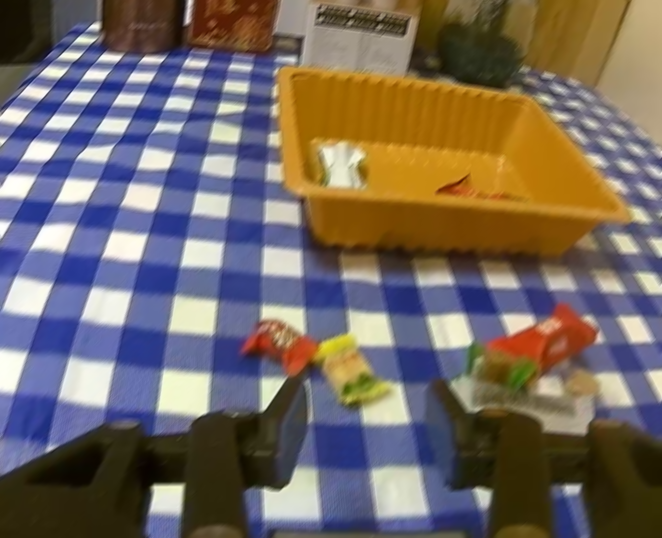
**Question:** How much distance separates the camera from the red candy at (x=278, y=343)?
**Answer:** Roughly 28.8 centimeters

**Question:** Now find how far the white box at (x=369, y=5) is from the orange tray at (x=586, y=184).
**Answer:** Roughly 33.5 centimeters

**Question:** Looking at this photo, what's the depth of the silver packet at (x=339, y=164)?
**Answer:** Roughly 42.9 centimeters

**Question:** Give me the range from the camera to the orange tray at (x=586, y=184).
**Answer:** Roughly 41.4 centimeters

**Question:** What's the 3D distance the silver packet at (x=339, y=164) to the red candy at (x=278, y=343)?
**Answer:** Roughly 19.3 centimeters

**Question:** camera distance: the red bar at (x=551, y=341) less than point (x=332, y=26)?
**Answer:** Yep

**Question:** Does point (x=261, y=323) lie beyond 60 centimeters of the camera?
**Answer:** Nope

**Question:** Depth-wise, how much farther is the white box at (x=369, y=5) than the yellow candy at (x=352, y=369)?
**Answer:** Roughly 27.1 centimeters

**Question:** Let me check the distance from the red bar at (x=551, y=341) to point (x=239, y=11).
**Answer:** Roughly 52.7 centimeters

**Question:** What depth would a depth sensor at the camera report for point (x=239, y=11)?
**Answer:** Roughly 58.8 centimeters

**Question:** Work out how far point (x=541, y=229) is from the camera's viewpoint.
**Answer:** Roughly 38.2 centimeters

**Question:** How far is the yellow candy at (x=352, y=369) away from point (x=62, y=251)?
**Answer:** Roughly 21.2 centimeters

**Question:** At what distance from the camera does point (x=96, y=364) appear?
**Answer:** Roughly 27.1 centimeters

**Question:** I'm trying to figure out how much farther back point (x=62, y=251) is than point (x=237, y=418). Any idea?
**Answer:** Roughly 23.0 centimeters

